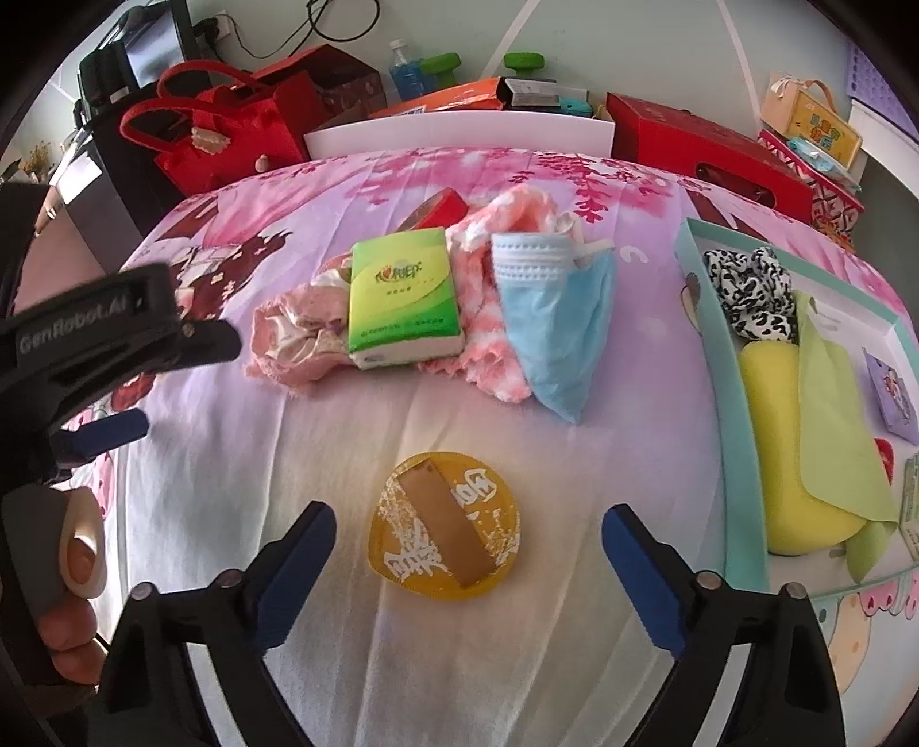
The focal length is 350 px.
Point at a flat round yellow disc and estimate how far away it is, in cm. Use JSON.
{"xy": [446, 529], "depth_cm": 10.5}
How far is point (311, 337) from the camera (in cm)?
15.7
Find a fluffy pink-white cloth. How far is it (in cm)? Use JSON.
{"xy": [482, 259], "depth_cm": 15.1}
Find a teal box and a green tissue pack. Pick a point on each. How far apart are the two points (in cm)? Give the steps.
Teal box: pixel (698, 270), depth ~ 15.9 cm
Green tissue pack: pixel (402, 293), depth ~ 14.0 cm
Gap in the image plane ~ 16.2 cm
Depth gap = 15.9 - 14.0 = 1.9 cm
Straight-line distance = sqrt(gap in the image plane**2 + depth gap**2) = sqrt(16.2**2 + 1.9**2) = 16.3 cm
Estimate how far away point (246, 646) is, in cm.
4.4
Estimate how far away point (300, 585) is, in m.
0.076
